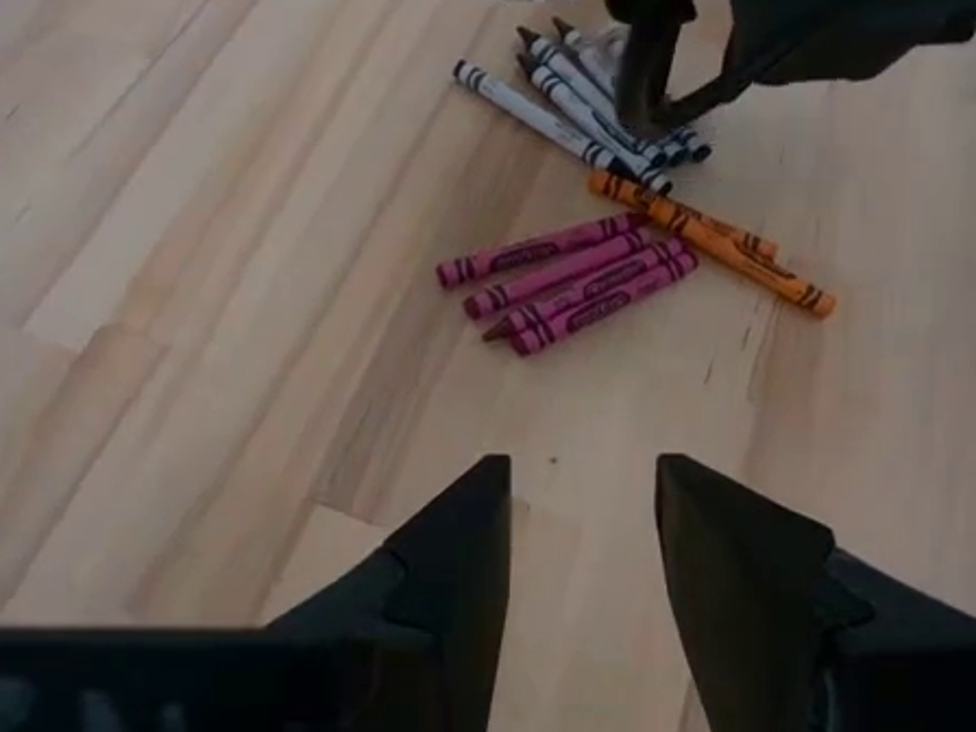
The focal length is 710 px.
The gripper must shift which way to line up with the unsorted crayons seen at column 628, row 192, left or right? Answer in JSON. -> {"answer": "right"}
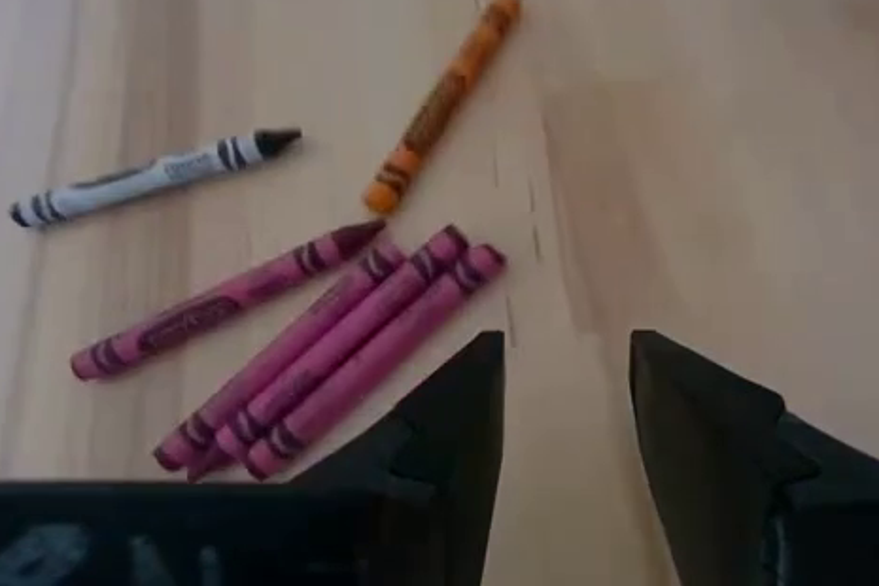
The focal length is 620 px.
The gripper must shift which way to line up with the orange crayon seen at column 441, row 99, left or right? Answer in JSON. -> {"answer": "left"}
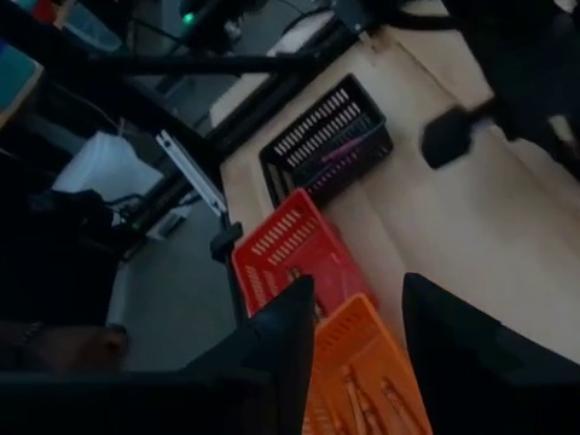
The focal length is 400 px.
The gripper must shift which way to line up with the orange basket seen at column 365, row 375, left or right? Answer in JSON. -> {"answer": "right"}
